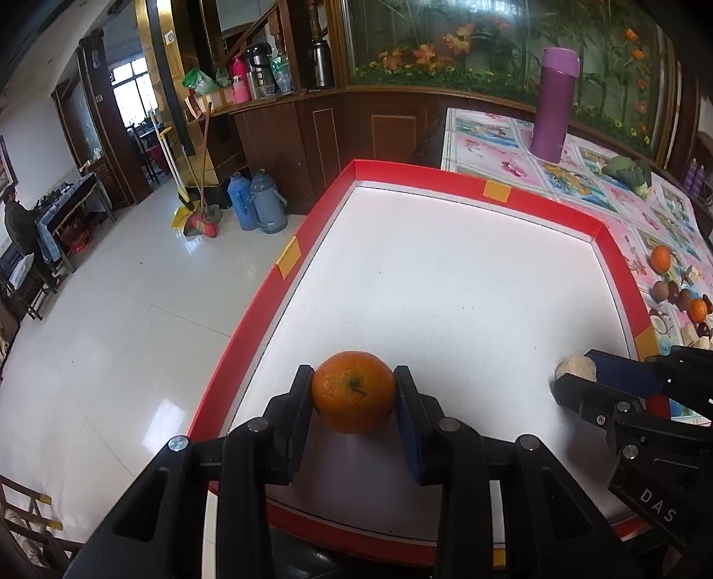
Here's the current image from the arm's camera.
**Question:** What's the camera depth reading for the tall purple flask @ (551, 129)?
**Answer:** 0.305 m

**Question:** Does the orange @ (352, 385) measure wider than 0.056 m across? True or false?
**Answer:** false

